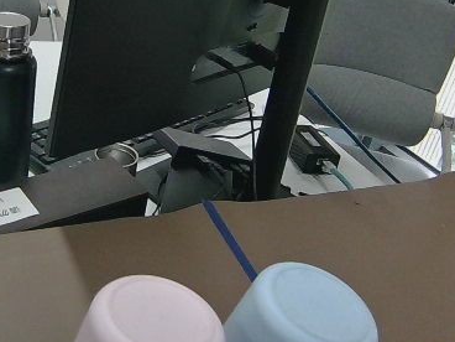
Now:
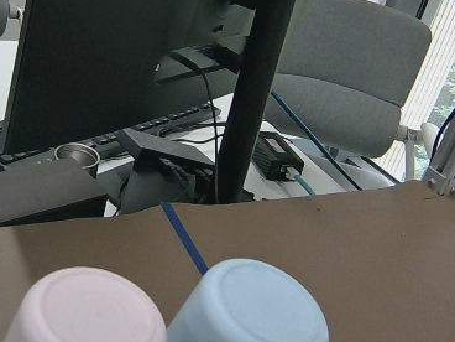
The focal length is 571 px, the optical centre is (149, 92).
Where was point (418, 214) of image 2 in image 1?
out of view
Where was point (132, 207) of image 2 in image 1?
[172, 205]
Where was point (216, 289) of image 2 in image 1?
[270, 291]
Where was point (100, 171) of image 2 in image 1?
[139, 169]
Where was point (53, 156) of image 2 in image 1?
[93, 156]
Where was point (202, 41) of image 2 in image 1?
[236, 40]
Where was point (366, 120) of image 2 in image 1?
[401, 109]
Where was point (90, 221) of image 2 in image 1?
[134, 220]
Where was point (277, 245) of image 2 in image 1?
[317, 241]
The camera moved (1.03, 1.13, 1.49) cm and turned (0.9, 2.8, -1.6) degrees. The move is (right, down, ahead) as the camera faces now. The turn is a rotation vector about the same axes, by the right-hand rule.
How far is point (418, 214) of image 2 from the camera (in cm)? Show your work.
Same point in image 1: out of view, so can't triangulate
Depth by eye: about 65.1 cm
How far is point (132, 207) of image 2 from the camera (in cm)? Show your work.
Same point in image 1: (172, 205)
Lens distortion: small
Corrected for the turn = (172, 205) rotated by (-0.9, -2.8, 1.6) degrees = (141, 214)
Disparity in x = 141 - 132 = 9 px, too small to triangulate
Depth by eye: about 66.2 cm
